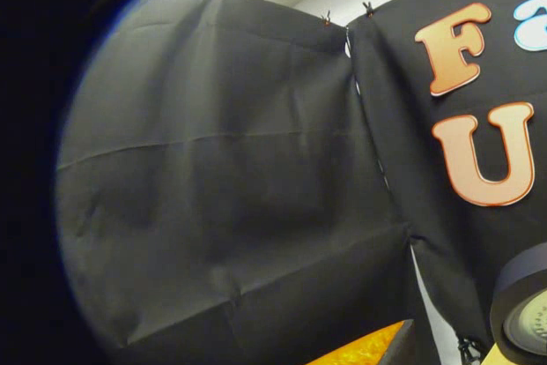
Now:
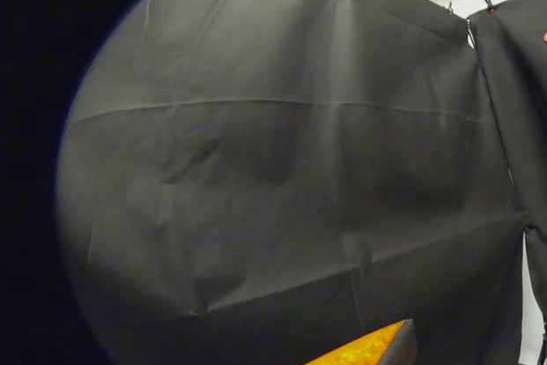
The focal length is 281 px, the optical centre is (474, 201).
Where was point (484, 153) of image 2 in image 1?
[355, 167]
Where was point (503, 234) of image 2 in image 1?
[385, 249]
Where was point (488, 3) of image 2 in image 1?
[367, 7]
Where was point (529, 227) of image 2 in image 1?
[415, 238]
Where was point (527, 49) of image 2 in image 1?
[399, 52]
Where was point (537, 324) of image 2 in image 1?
[448, 333]
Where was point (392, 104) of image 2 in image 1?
[247, 130]
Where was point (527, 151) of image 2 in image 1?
[401, 159]
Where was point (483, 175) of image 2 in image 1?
[354, 190]
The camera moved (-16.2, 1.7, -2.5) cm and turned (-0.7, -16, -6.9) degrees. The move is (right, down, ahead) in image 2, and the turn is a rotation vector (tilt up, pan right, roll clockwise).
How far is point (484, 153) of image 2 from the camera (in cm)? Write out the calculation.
In image 1: (355, 167)
Lens distortion: too large to triangulate
Depth by eye ≈ 98.3 cm
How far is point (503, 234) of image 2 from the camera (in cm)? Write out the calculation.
In image 1: (385, 249)
Lens distortion: too large to triangulate
Depth by eye ≈ 98.1 cm
